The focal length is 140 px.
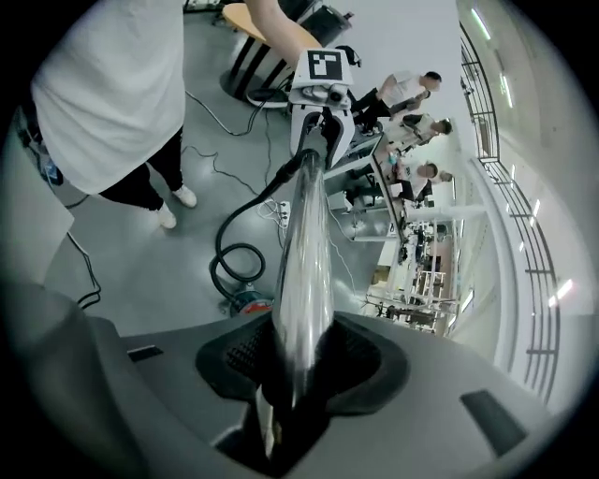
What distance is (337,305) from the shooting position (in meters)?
2.02

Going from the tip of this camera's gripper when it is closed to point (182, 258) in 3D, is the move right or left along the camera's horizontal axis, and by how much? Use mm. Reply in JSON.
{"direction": "left", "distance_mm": 894}

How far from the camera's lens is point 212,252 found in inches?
39.29

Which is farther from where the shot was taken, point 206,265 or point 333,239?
point 333,239

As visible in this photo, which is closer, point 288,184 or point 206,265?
point 206,265

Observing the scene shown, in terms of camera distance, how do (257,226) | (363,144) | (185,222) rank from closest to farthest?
(185,222)
(257,226)
(363,144)

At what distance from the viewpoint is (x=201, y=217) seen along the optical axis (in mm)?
939

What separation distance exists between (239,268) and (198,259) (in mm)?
329

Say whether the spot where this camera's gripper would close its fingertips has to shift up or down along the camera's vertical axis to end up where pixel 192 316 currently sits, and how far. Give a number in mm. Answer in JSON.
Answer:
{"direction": "down", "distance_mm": 526}

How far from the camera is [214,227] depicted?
3.292ft

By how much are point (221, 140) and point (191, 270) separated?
1.12m

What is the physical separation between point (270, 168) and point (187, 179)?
75.7cm

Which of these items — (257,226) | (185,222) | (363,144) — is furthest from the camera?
(363,144)

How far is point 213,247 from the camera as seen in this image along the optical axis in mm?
1004

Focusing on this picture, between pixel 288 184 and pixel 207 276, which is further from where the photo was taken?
pixel 288 184

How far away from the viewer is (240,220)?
44.38 inches

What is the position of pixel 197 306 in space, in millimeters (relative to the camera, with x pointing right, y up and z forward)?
(-841, -495, 904)

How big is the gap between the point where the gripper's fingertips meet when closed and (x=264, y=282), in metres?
1.25

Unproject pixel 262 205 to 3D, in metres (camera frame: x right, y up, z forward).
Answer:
(-0.381, 0.349, 1.247)

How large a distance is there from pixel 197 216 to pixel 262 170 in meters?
0.71

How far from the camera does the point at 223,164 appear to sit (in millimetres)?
1013

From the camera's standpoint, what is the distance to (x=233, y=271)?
106.4 centimetres

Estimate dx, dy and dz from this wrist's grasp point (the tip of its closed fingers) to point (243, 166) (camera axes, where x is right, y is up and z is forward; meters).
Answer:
(-0.533, 0.748, 1.016)

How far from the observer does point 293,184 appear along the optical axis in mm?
1455

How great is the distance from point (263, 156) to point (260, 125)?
0.38 meters

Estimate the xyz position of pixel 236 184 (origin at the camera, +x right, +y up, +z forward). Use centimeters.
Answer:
(-58.0, 50.3, 109.5)

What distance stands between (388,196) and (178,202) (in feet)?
6.29
